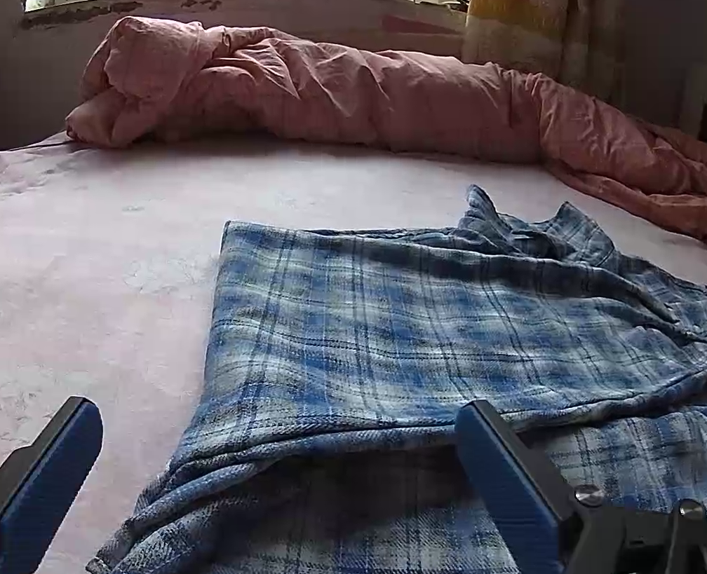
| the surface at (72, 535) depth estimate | 11 cm |
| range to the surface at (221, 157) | 61 cm |
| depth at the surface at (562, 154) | 79 cm |
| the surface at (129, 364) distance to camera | 20 cm |
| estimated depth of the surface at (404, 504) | 16 cm |
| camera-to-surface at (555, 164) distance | 83 cm |
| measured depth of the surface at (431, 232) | 41 cm |
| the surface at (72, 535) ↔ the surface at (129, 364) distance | 11 cm |
